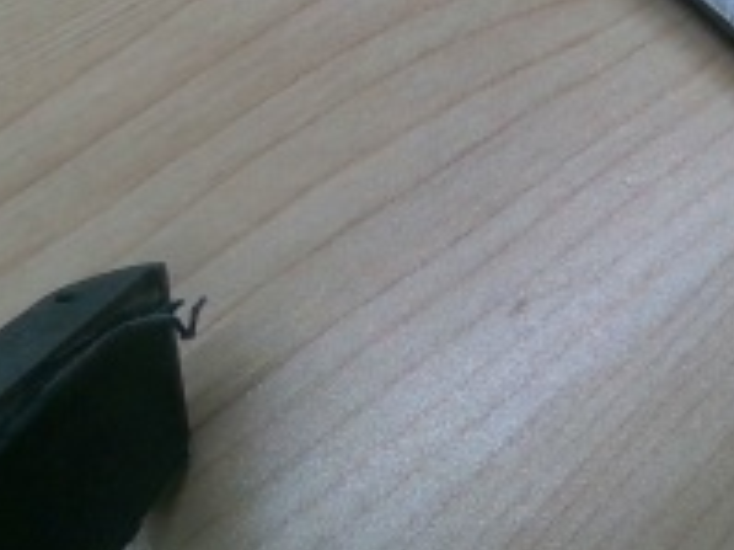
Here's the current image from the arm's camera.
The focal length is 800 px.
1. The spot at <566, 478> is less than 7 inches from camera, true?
Yes
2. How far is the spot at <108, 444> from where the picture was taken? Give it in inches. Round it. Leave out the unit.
3
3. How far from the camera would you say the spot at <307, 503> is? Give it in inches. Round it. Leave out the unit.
4
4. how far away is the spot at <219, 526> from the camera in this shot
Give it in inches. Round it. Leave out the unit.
4
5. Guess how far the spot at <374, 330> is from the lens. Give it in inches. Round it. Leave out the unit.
4
